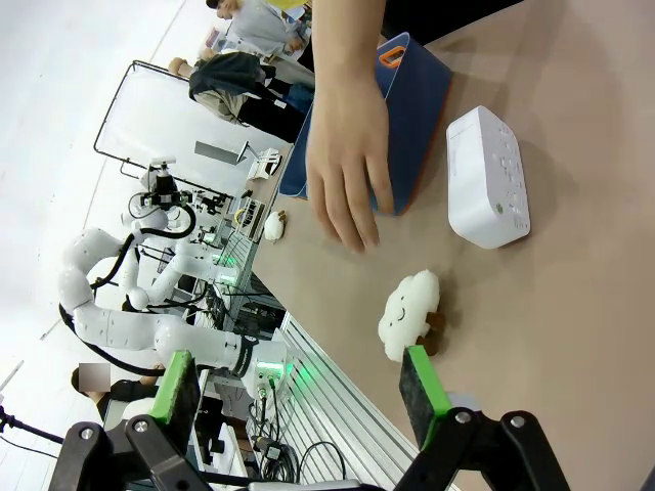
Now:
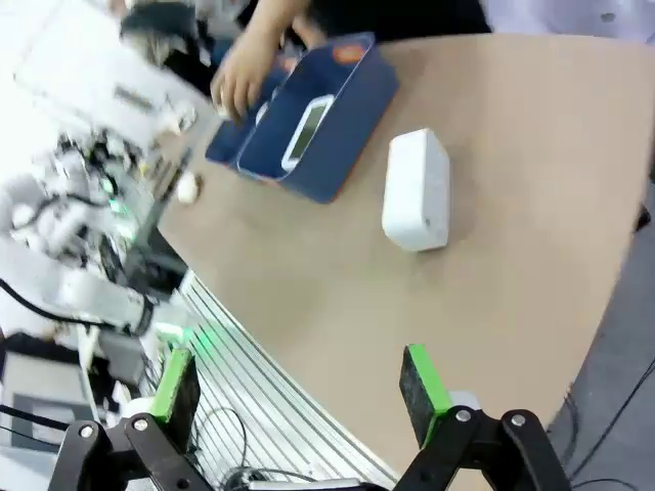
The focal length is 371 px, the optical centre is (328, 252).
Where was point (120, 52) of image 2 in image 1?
[194, 111]
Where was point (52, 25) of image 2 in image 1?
[122, 92]
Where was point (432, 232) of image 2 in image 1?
[508, 220]
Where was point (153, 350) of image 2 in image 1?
[253, 388]
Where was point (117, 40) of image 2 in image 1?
[189, 100]
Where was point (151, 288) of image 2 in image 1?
[261, 330]
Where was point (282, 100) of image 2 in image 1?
hidden
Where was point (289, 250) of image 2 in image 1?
[369, 269]
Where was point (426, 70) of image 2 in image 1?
[476, 53]
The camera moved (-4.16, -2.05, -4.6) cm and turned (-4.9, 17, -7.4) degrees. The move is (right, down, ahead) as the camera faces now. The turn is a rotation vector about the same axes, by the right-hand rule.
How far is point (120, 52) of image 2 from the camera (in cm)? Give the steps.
Same point in image 1: (194, 111)
Lens distortion: too large to triangulate
Depth ≈ 273.6 cm
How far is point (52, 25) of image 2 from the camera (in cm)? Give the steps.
Same point in image 1: (122, 92)
Lens distortion: too large to triangulate
Depth ≈ 220.6 cm
